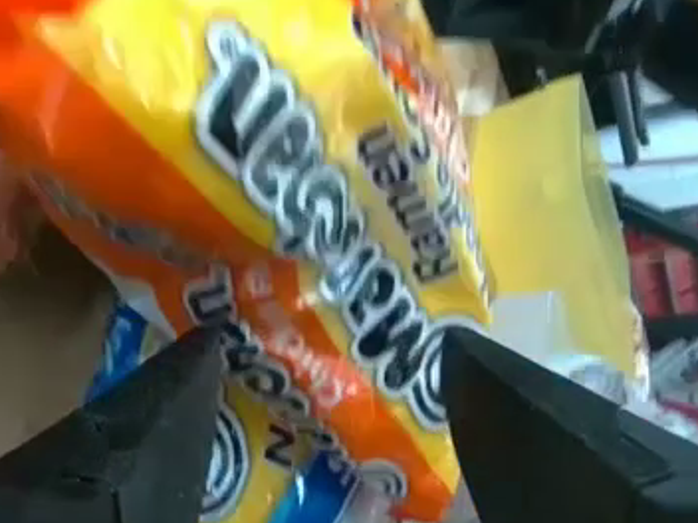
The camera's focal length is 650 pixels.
Would the orange maruchan noodle packet near [225, 129] need to be nudged right or left to be horizontally centred in the image? -> right
To reach the blue-yellow Maruchan packet near [278, 490], which vertical direction in the picture must the orange maruchan noodle packet near [225, 129] travel? -> down
So to get the orange maruchan noodle packet near [225, 129] to the blue-yellow Maruchan packet near [278, 490], are we moving it closer to the camera or farther from the camera? -> farther
